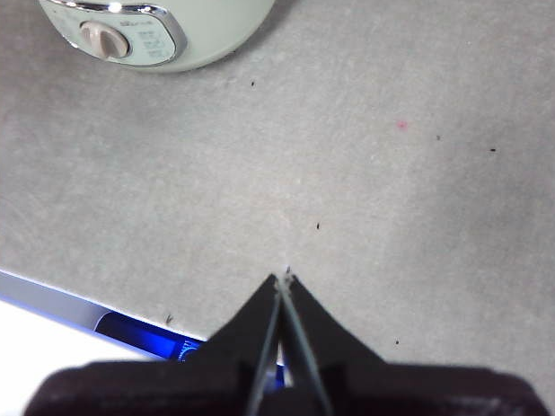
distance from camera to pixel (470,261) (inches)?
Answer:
14.6 inches
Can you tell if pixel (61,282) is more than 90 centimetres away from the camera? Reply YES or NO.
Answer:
NO
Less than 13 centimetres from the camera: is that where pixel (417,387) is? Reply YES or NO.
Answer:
YES
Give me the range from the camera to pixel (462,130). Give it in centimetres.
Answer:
40.0 centimetres
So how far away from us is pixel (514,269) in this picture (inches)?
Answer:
14.5 inches
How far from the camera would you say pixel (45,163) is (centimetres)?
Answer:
42.0 centimetres
